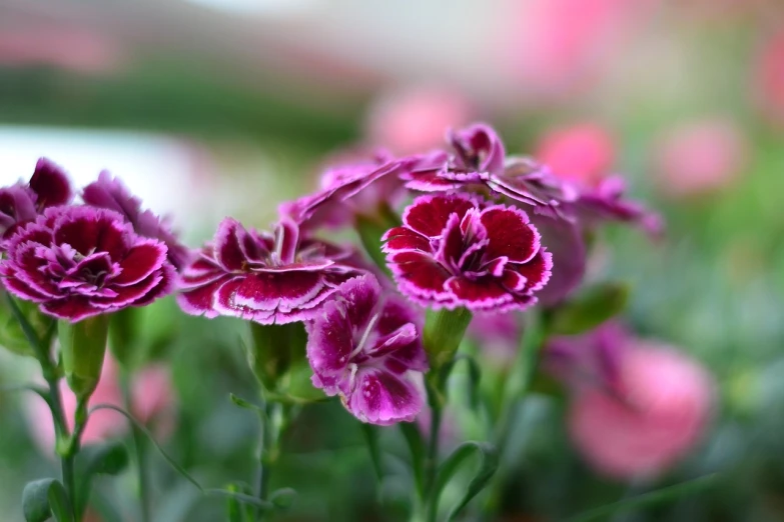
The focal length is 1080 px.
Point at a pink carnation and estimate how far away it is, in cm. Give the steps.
Pixel: (643, 413)
Endpoints: (585, 457), (701, 367)
Span in the image = sqrt((701 - 585)^2 + (457 - 367)^2) = 147 px
Real span ≈ 5.1 cm
Depth = focal length * real span / span in the image = 1080 * 5.1 / 147 = 37.5 cm
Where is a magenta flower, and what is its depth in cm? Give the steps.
Pixel: (263, 274)
Endpoints: (181, 280), (359, 270)
Span in the image = sqrt((359 - 181)^2 + (280 - 270)^2) = 178 px
Real span ≈ 3.8 cm
Depth = focal length * real span / span in the image = 1080 * 3.8 / 178 = 23.1 cm
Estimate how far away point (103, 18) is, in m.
0.501
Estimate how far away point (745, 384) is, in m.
0.394
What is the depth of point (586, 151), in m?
0.482
